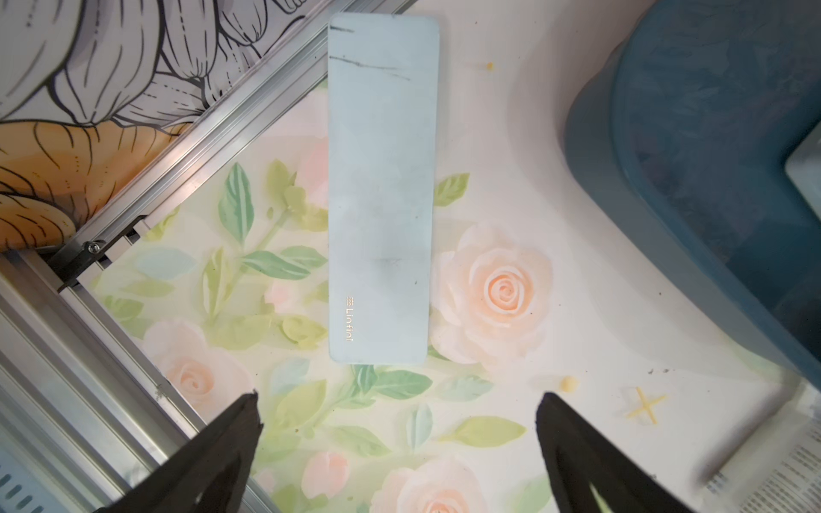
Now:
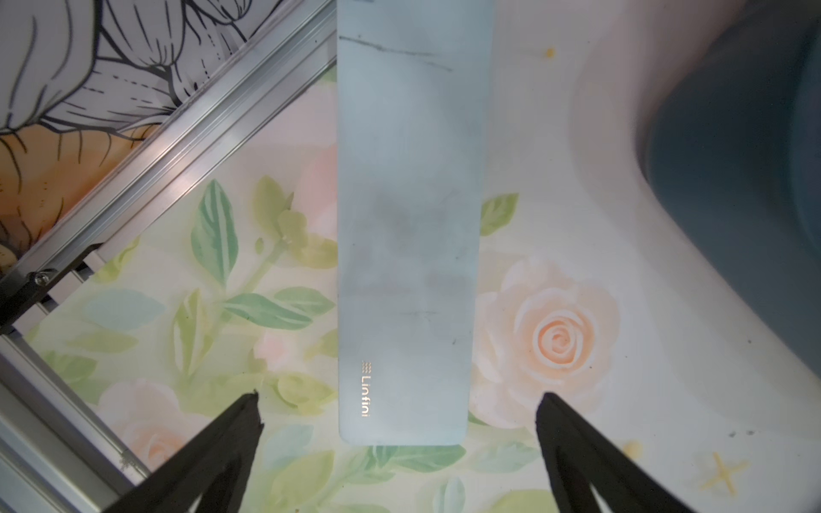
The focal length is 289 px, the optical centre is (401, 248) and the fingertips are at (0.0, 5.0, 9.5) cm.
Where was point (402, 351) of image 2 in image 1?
[377, 289]
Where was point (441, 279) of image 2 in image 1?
[405, 234]
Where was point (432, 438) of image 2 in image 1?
[399, 357]
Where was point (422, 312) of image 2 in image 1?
[391, 259]
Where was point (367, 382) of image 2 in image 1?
[351, 313]
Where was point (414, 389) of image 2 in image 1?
[386, 319]
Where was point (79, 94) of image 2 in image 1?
[140, 98]
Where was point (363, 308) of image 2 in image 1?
[347, 256]
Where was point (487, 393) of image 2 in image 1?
[449, 334]
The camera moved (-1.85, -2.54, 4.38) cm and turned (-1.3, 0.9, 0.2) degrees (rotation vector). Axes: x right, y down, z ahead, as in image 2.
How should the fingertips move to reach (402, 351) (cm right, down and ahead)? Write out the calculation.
In image 1: (377, 289)
Lens distortion: small
Corrected for the turn = (377, 289) rotated by (1.3, -0.9, -0.2) degrees = (373, 282)
Shift in y = 282 - 351 = -69 px
Pixels from centre = 282 - 248 = 34 px
Depth = (focal length · move down - pixels from centre · move ahead) / shift = (289 · (-2.54) - 34 · 4.38) / (-69) = (-734.06 - 148.92) / (-69) = -882.98 / (-69) = 12.8 cm
Right of the camera ≈ 0.0 cm
Down from the camera ≈ 4.3 cm
From the fingertips = (right, down, depth) - fingertips = (0.0, 4.3, 12.8) - (0.0, 5.0, 9.5) = (0.0, -0.7, 3.3) cm
Between the fingers? no
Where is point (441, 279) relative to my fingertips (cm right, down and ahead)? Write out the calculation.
In image 1: (405, 234)
Lens distortion: small
Corrected for the turn = (405, 234) rotated by (1.3, -0.9, -0.2) degrees = (400, 227)
Shift in y = 227 - 279 = -52 px
Pixels from centre = 227 - 248 = -21 px
Depth = (focal length · move down - pixels from centre · move ahead) / shift = (289 · (-2.54) - (-21) · 4.38) / (-52) = (-734.06 - (-91.98)) / (-52) = -642.08 / (-52) = 12.3 cm
Right of the camera = (x - centre x) · depth / focal length = (441 - 401) · 12.3 / 289 = 1.7 cm
Down from the camera = (y - centre y) · depth / focal length = (279 - 248) · 12.3 / 289 = 1.3 cm
From the fingertips = (right, down, depth) - fingertips = (1.7, 1.3, 12.3) - (0.0, 5.0, 9.5) = (1.7, -3.7, 2.8) cm
Between the fingers? no
